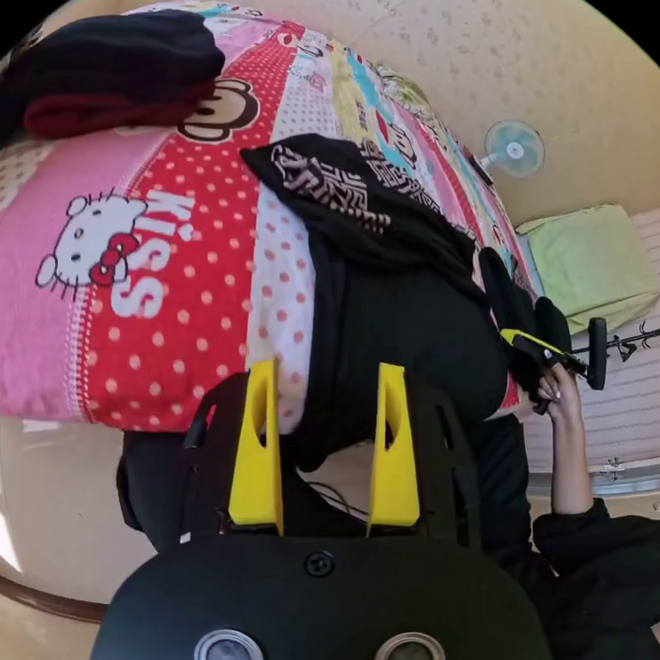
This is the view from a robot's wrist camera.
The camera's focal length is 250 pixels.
Input: Given 50 centimetres, is pixel [348, 307] nearer the camera than that?
Output: Yep.
Input: What depth would a depth sensor at the camera report for the patterned cloth at [327, 187]? Give it in centimeters.
Output: 25
Input: How far from pixel [543, 267] is the patterned cloth at [327, 187]? Give it in centimeters.
Output: 273
Input: Okay, pixel [308, 366] versus pixel [543, 267]: which one's closer to the camera?
Output: pixel [308, 366]
Input: Could you estimate how far pixel [483, 248] is from the camera? Give it in centimeters.
Output: 68
Input: Which would the camera see as farther away: pixel [252, 320] or pixel [350, 485]?
Output: pixel [350, 485]
Input: Give the 3D distance separating pixel [156, 356] and pixel [350, 485]. Give it in centimeters.
Output: 113
Input: Between pixel [308, 366] and pixel [252, 320], what's the distance? Give it in centimeters.
Output: 6
